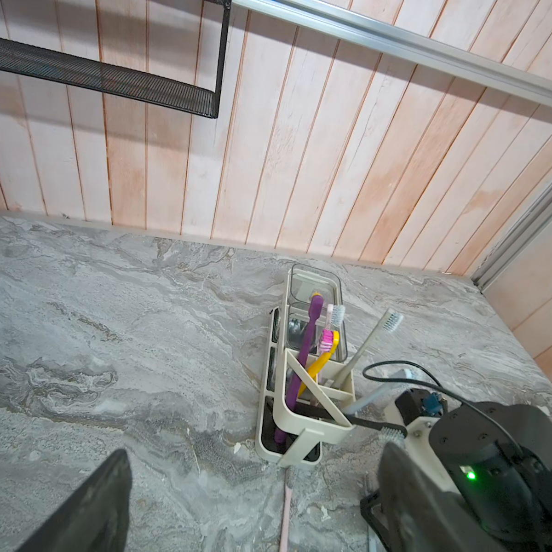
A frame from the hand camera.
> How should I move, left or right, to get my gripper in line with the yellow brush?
Right.
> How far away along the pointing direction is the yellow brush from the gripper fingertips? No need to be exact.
It's 19 centimetres.
